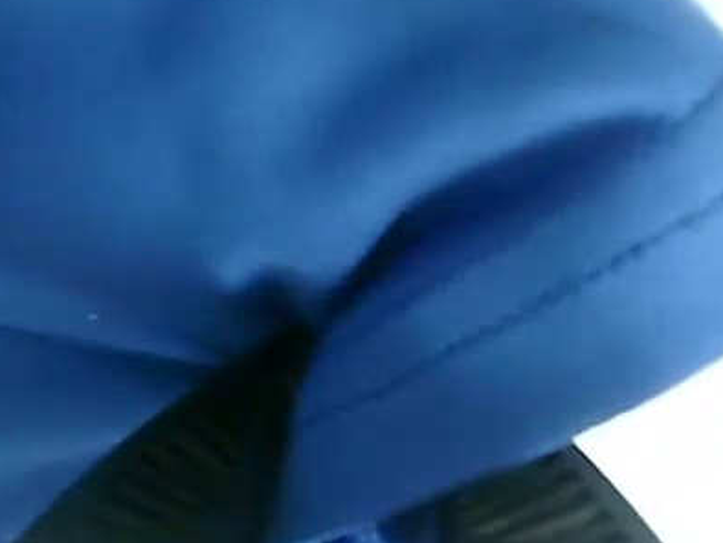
Prompt: How far away from the viewer does pixel x=186, y=518 sit? (in centimeters)
Response: 9.3

Prompt: distance from camera to pixel x=153, y=481? (in centimeters)
Response: 9.8

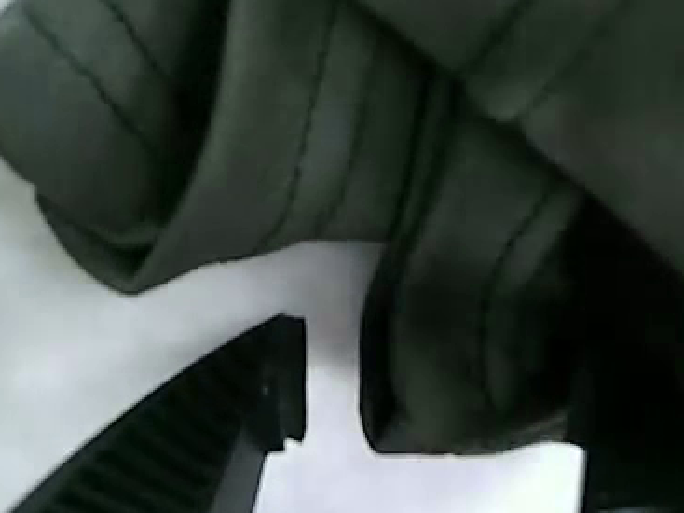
Prompt: How far away from the viewer does pixel x=259, y=392 sit? (in centimeters)
Response: 11.5

Prompt: distance from camera to pixel x=179, y=437? (in centimeters)
Response: 10.4

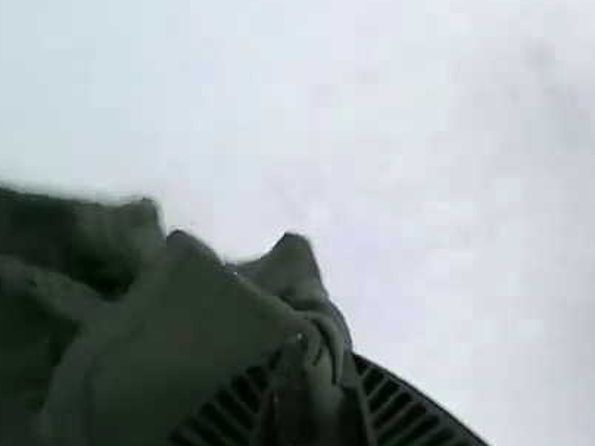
Prompt: How far away from the viewer does pixel x=33, y=109 sit? (in centimeters)
Response: 30.6

Prompt: distance from camera to pixel x=355, y=277? (in centimeters)
Response: 27.5

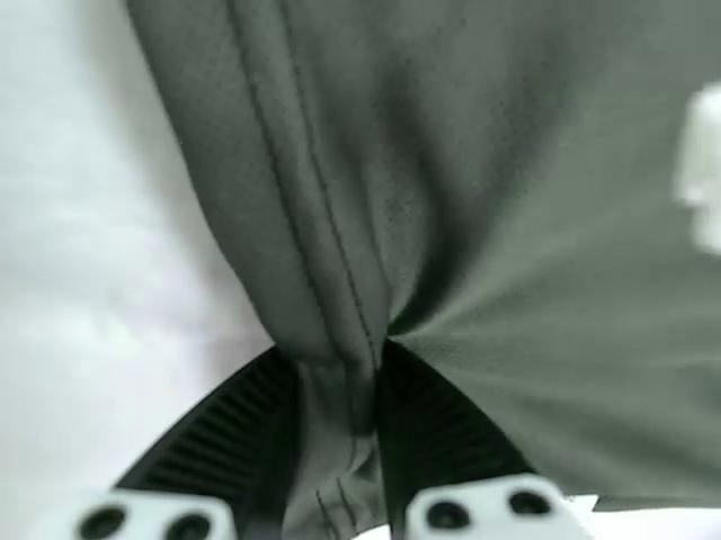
Prompt: How far away from the viewer does pixel x=8, y=492 sit? (in centimeters)
Response: 13.9

Prompt: distance from camera to pixel x=478, y=446? (in centimeters)
Response: 8.9

